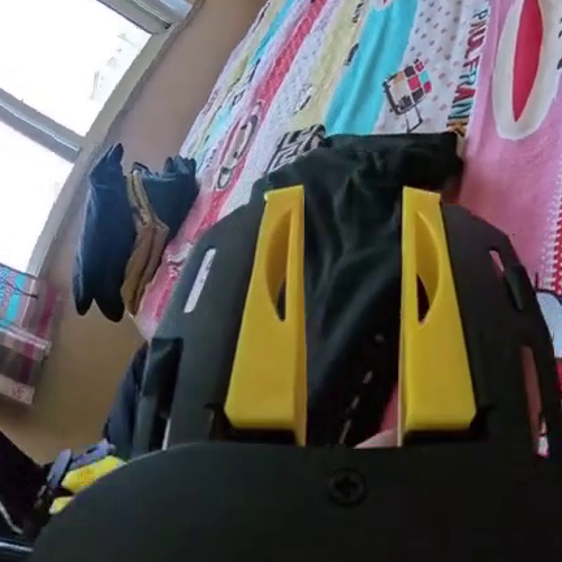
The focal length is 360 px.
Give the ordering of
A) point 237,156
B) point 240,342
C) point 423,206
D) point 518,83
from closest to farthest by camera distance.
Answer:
1. point 240,342
2. point 423,206
3. point 518,83
4. point 237,156

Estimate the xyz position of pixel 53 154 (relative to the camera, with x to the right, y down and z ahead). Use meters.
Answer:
(-1.051, -0.513, 1.443)

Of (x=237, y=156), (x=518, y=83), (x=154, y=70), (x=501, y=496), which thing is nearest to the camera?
(x=501, y=496)

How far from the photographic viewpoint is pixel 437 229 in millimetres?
91

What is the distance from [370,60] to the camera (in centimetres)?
38.4

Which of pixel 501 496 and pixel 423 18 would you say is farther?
pixel 423 18

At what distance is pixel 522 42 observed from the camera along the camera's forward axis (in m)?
0.21

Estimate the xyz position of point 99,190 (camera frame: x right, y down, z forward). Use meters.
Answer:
(-0.369, -0.164, 0.680)

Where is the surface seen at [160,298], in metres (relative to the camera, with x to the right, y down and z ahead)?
(-0.223, 0.037, 0.674)

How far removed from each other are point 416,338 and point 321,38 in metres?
0.63

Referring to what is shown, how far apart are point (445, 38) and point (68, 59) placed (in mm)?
1813

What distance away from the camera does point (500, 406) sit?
0.06 meters

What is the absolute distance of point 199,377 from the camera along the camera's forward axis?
73 mm

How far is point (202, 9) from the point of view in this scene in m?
1.45

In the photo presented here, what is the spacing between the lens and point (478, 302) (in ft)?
0.24

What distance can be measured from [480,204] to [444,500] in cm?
20.7

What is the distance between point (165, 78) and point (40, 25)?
2.437 feet

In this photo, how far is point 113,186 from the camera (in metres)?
0.72

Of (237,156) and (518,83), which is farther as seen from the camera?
(237,156)

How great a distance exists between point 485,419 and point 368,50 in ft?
1.54

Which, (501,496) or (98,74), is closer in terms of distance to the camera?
(501,496)

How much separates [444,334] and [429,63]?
0.35 metres

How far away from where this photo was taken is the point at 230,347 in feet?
0.25
